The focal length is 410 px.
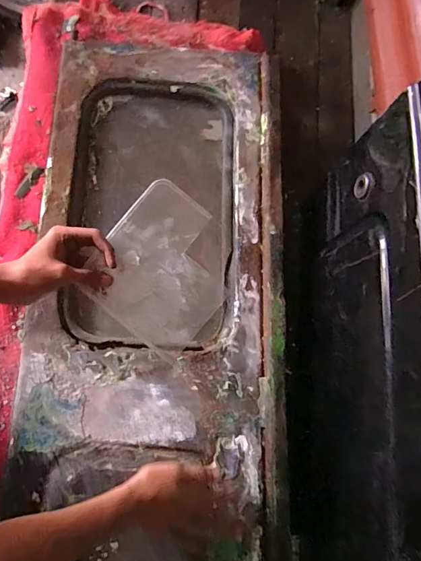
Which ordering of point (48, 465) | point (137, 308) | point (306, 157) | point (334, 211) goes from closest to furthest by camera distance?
point (137, 308), point (48, 465), point (334, 211), point (306, 157)

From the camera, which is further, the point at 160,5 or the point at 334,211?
the point at 160,5

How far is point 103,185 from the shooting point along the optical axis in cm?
65.8

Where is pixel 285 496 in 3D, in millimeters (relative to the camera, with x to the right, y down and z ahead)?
(96, 292, 591)

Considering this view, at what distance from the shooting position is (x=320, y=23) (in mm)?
927

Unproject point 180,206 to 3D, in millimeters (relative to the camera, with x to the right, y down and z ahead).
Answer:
(-38, -88, 488)

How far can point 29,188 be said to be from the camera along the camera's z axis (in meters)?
0.689

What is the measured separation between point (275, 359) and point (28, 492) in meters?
0.390

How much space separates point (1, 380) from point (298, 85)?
0.806 metres

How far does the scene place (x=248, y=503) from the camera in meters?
0.587

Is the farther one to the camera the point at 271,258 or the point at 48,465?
the point at 271,258

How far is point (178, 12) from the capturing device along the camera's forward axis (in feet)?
2.773

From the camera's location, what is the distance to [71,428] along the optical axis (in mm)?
563

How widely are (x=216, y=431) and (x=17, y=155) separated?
0.576m

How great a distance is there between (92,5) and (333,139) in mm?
536

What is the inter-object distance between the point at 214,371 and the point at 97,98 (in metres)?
0.491

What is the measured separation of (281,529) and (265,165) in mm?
534

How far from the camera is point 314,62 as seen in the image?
2.965 ft

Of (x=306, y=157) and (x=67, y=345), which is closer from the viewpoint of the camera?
(x=67, y=345)

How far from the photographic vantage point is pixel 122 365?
593 millimetres

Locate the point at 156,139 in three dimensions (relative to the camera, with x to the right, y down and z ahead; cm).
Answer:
(-9.7, -24.6, 70.8)

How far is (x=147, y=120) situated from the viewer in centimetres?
70.8

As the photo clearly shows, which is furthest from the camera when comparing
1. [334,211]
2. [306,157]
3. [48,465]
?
[306,157]
